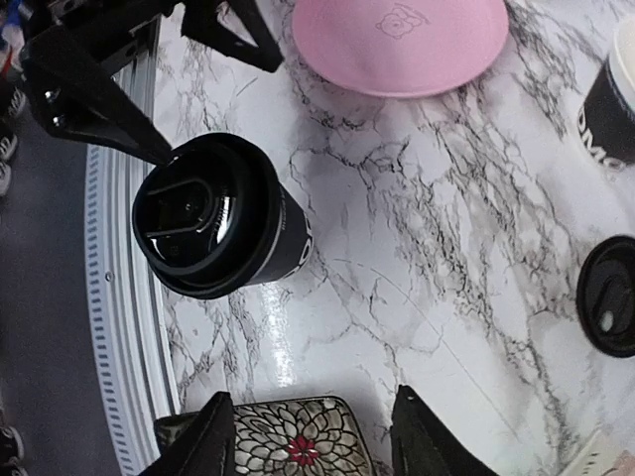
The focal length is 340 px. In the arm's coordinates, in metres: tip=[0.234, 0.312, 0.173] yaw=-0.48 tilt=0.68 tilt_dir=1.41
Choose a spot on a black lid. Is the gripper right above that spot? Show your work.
Black lid: at (593, 301)
Going straight down, the gripper lands at: (364, 342)
Gap right in the picture ≈ 0.176 m
Gap up in the picture ≈ 0.017 m
Picture right, in the arm's axes = (cos(yaw), sin(yaw)) = (cos(-0.48), sin(-0.48)) = (0.887, -0.462)
Picture up, in the arm's axes = (-sin(yaw), cos(yaw)) = (0.462, 0.887)
Move = gap right × picture right + gap up × picture up = 0.176 × (0.887, -0.462) + 0.017 × (0.462, 0.887) = (0.164, -0.066) m
New position = tip + move = (0.234, 0.312) + (0.164, -0.066) = (0.398, 0.246) m
Length of the move = √(0.164² + (-0.066)²) = 0.177 m
Lined up (within 0.02 m)? 0.177 ≥ 0.02, so no
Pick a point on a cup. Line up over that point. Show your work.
Cup: at (219, 228)
Going straight down, the gripper lands at: (364, 342)
Gap right in the picture ≈ -0.053 m
Gap up in the picture ≈ 0.066 m
Picture right, in the arm's axes = (cos(yaw), sin(yaw)) = (cos(-0.48), sin(-0.48)) = (0.887, -0.462)
Picture up, in the arm's axes = (-sin(yaw), cos(yaw)) = (0.462, 0.887)
Move = gap right × picture right + gap up × picture up = -0.053 × (0.887, -0.462) + 0.066 × (0.462, 0.887) = (-0.017, 0.083) m
New position = tip + move = (0.234, 0.312) + (-0.017, 0.083) = (0.217, 0.395) m
Length of the move = √((-0.017)² + 0.083²) = 0.085 m
Already lined up (within 0.02 m)? 0.085 ≥ 0.02, so no
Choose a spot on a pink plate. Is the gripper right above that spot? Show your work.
Pink plate: at (409, 49)
Going straight down, the gripper lands at: (364, 342)
Gap right in the picture ≈ 0.056 m
Gap up in the picture ≈ 0.246 m
Picture right, in the arm's axes = (cos(yaw), sin(yaw)) = (cos(-0.48), sin(-0.48)) = (0.887, -0.462)
Picture up, in the arm's axes = (-sin(yaw), cos(yaw)) = (0.462, 0.887)
Move = gap right × picture right + gap up × picture up = 0.056 × (0.887, -0.462) + 0.246 × (0.462, 0.887) = (0.163, 0.192) m
New position = tip + move = (0.234, 0.312) + (0.163, 0.192) = (0.397, 0.504) m
Length of the move = √(0.163² + 0.192²) = 0.252 m
Lined up (within 0.02 m)? 0.252 ≥ 0.02, so no
